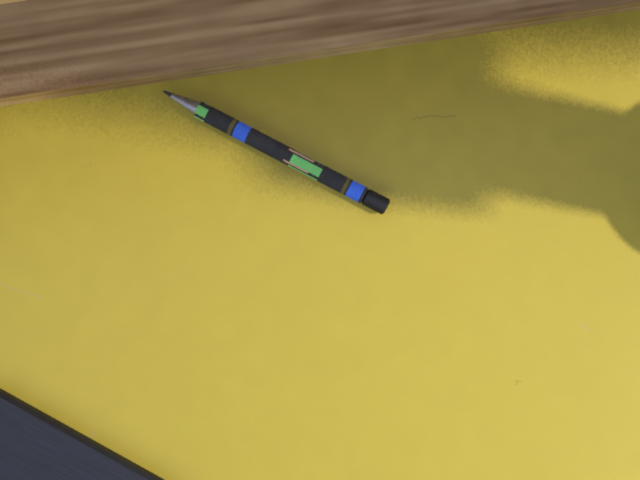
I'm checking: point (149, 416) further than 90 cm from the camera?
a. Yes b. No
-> b
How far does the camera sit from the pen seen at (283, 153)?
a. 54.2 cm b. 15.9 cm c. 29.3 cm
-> a
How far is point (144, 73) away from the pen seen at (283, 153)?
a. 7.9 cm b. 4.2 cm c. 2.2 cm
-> a
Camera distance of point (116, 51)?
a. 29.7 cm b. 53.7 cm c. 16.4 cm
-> b
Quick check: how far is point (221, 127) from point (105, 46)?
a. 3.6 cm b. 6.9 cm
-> b
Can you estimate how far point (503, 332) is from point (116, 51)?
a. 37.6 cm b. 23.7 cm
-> b
